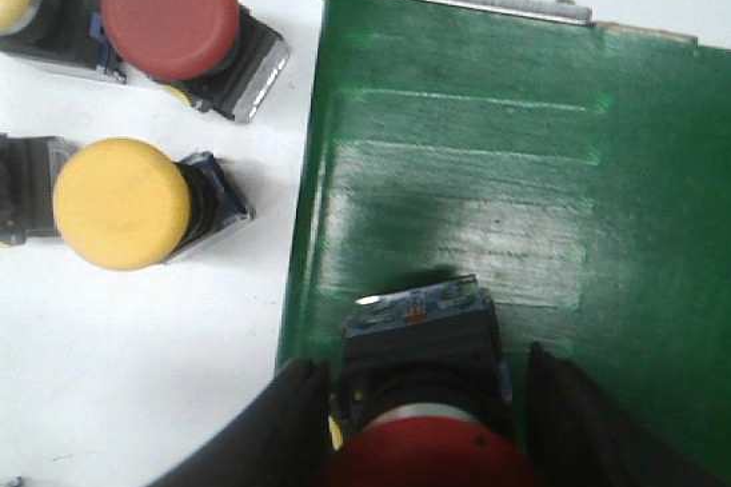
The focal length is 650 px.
In OpenGL-style texture coordinates with v = 0 at the bottom of the image, which has the greater v, the yellow button @ x=120, y=196 or the red button @ x=170, y=12? Format: JSON Answer: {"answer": "the red button"}
If the robot turns its camera a little to the left, does the red button @ x=170, y=12 move toward the middle of the view? Format: JSON Answer: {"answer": "yes"}
Suppose the wrist-camera picture is spun 180 degrees. Of the yellow button @ x=120, y=196 or the red button @ x=170, y=12, which ends up closer to the image's bottom? Format: JSON Answer: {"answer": "the red button"}
